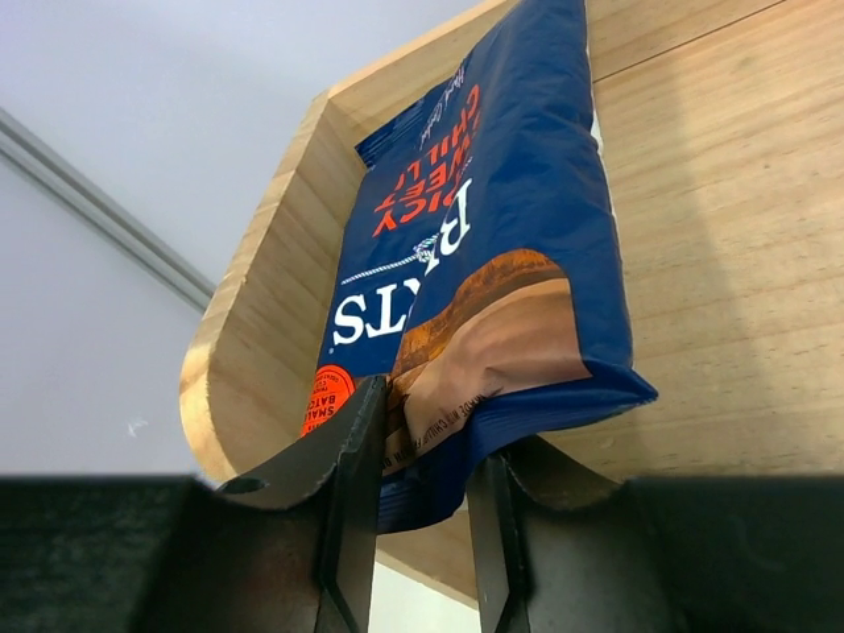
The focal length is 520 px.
how far sideways is the bag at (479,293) from the tool tip
1.3 cm to the right.
